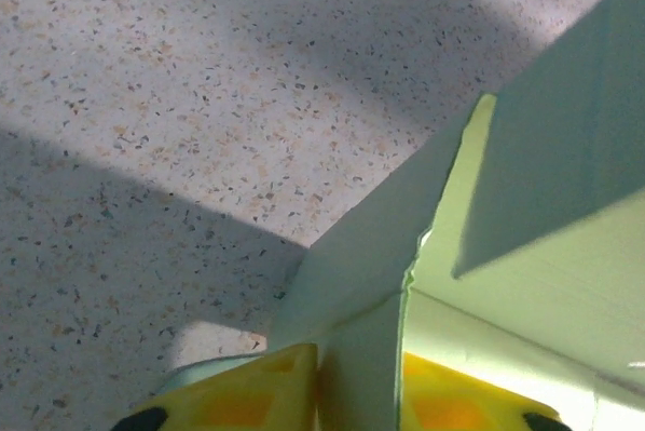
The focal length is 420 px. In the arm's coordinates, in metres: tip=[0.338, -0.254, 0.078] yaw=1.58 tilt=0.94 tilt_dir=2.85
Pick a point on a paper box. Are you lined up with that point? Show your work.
Paper box: pixel (518, 306)
Where the gripper would land if it went straight down: (276, 379)
Offset right in the picture ≈ 0.089 m
Offset up in the picture ≈ 0.027 m
Picture right, in the arm's axes = (cos(yaw), sin(yaw)) = (cos(1.58), sin(1.58)) = (-0.009, 1.000)
Picture up, in the arm's axes = (-sin(yaw), cos(yaw)) = (-1.000, -0.009)
Move = offset right * picture right + offset up * picture up = 0.089 * (-0.009, 1.000) + 0.027 * (-1.000, -0.009) = (-0.028, 0.089) m
Target = tip + move = (0.338, -0.254) + (-0.028, 0.089) = (0.310, -0.165) m
Length of the move = sqrt((-0.028)^2 + 0.089^2) = 0.093 m
Lined up (within 0.02 m)? 0.093 >= 0.02, so no
